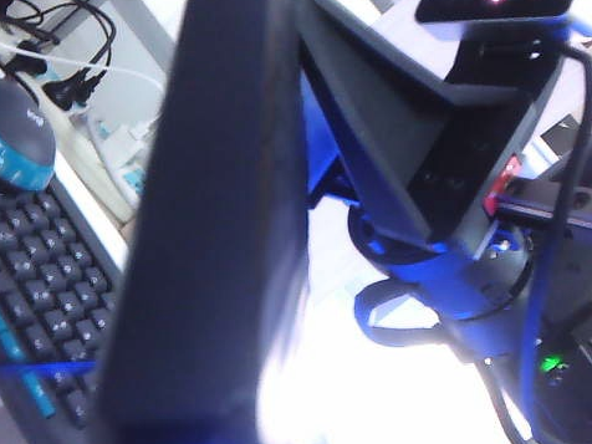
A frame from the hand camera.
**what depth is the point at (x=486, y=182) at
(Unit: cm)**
Approximately 16.9 centimeters.

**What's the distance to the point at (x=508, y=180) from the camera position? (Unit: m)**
Its depth is about 0.176 meters.

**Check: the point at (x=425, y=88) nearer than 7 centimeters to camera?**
no

